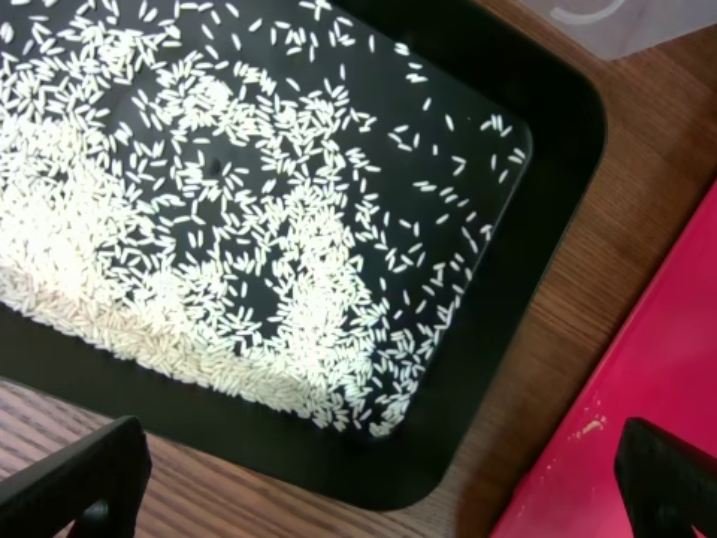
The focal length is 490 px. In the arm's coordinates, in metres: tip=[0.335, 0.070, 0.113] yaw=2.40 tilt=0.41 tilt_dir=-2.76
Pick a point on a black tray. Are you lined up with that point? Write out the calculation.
Black tray: pixel (383, 472)
Where the gripper would land: (333, 322)
Offset right in the image: about 0.020 m
Offset up in the image: about -0.062 m
Image right, in the arm's axes = (cos(yaw), sin(yaw)) = (cos(2.40), sin(2.40)) = (-0.737, 0.675)
Image up, in the arm's axes = (-sin(yaw), cos(yaw)) = (-0.675, -0.737)
Move = offset right * image right + offset up * image up = 0.020 * (-0.737, 0.675) + (-0.062) * (-0.675, -0.737) = (0.027, 0.059) m
Target = tip + move = (0.335, 0.070) + (0.027, 0.059) = (0.362, 0.129) m
Distance to move = sqrt(0.027^2 + 0.059^2) = 0.065 m
Lined up (within 0.02 m)? 0.065 >= 0.02, so no
